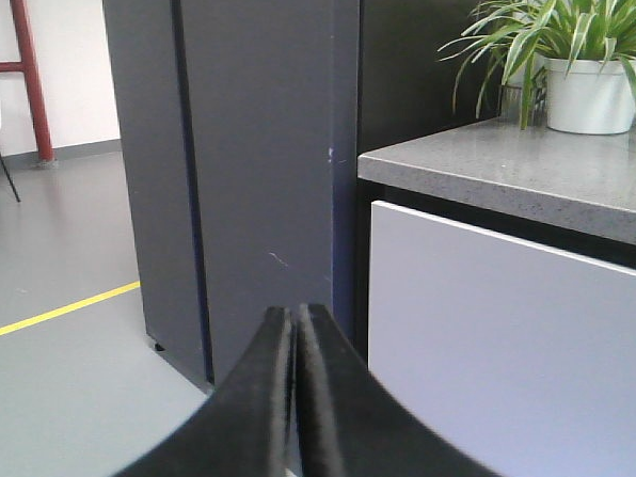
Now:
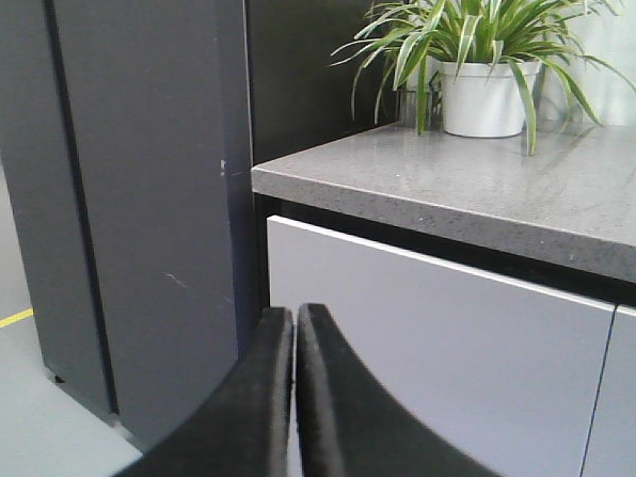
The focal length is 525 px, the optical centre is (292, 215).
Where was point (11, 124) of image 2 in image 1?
[133, 113]
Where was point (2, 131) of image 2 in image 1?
[124, 121]
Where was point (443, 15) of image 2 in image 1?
[553, 13]
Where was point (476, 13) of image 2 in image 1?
[588, 11]
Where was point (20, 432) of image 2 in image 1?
[126, 392]
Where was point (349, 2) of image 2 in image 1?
[456, 0]
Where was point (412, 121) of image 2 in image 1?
[514, 116]
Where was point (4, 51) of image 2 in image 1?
[132, 48]
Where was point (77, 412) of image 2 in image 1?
[175, 378]
